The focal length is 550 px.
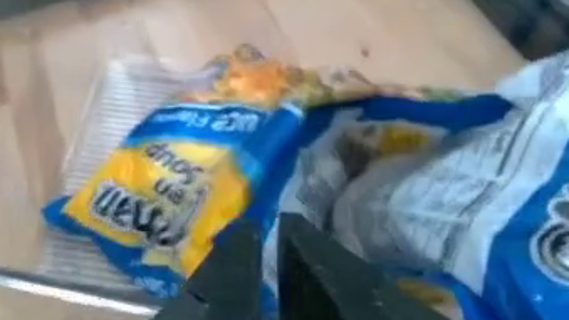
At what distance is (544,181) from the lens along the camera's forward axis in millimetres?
137

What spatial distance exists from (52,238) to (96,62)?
3.80 inches

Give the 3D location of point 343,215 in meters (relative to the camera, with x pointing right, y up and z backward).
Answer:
(0.018, -0.017, -0.174)

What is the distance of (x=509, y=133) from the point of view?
149mm

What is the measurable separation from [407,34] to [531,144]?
157mm

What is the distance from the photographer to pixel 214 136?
19.4cm

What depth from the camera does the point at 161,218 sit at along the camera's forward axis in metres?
0.185

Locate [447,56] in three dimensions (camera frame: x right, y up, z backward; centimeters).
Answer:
(7.9, 5.1, -28.2)

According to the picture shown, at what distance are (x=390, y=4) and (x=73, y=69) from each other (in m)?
0.170

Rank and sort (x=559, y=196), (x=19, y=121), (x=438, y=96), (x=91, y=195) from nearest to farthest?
(x=559, y=196) < (x=438, y=96) < (x=91, y=195) < (x=19, y=121)

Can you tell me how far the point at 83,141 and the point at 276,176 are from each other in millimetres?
113

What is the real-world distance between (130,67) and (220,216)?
128mm

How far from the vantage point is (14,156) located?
0.233m

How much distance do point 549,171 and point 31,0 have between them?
263 mm

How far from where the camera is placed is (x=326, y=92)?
0.550ft

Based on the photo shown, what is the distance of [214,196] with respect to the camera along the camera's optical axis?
6.88 inches

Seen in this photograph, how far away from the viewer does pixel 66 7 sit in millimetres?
283

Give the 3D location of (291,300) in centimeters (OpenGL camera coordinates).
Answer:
(0.1, -2.3, -8.8)

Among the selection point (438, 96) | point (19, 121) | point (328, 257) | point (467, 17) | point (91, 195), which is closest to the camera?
point (328, 257)

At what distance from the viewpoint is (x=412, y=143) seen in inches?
6.63

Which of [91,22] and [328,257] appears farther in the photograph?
[91,22]

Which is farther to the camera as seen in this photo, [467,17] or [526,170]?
[467,17]

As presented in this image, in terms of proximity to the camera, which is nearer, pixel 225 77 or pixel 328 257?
pixel 328 257
